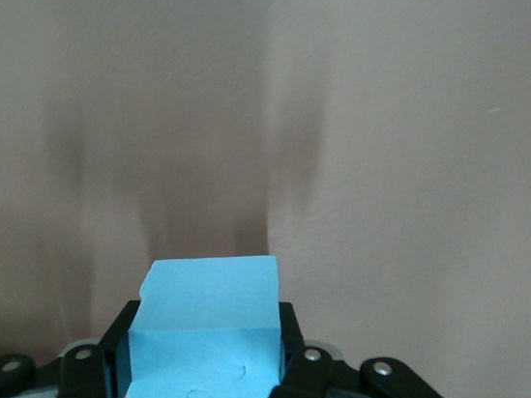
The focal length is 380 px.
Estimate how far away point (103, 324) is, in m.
0.225
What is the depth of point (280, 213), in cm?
20.6
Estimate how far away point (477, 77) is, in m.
0.186
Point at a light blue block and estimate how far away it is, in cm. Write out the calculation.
Location: (204, 335)
Opposite edges: (130, 338), (280, 338)
Size in pixels = 280 − 130 = 150 px
Actual size ≈ 5.2 cm
Depth = focal length × actual size ÷ size in pixels = 380 × 5.2 ÷ 150 = 13.2 cm
